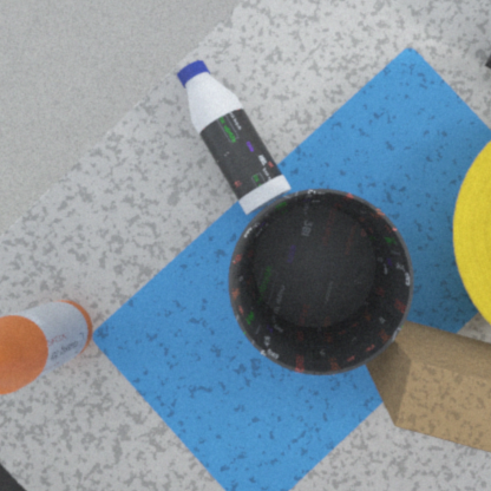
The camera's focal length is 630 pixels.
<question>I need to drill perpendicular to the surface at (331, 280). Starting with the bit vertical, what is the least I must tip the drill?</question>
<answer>0 degrees</answer>
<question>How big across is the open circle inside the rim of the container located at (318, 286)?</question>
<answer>4.9 inches</answer>
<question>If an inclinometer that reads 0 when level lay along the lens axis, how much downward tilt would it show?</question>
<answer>85 degrees</answer>
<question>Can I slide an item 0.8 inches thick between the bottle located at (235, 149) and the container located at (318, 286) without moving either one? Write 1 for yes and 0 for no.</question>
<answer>0</answer>
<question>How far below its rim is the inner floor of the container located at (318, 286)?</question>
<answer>7.3 inches</answer>
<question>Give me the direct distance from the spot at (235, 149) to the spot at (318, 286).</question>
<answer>6.2 inches</answer>
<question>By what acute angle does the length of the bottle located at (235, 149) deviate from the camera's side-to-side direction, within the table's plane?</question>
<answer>59 degrees</answer>
